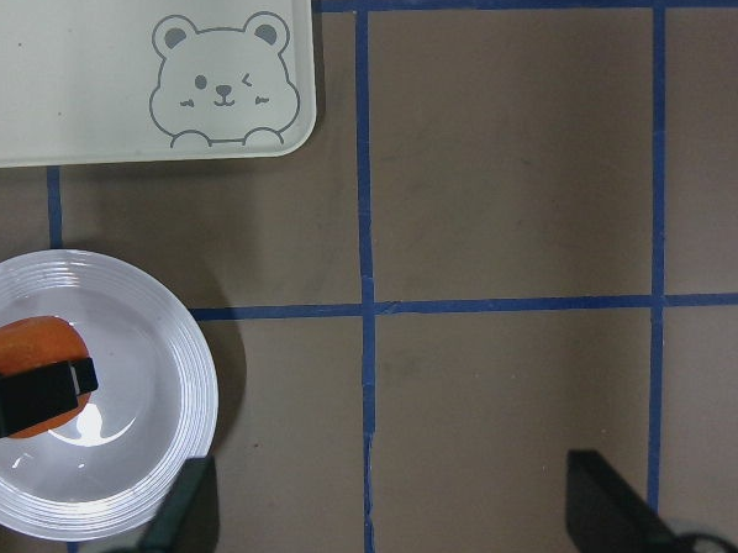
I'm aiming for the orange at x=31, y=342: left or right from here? Left, I think.
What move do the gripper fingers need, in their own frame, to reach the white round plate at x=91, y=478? Move 21.4cm left, 14.8cm down and 28.0cm forward.
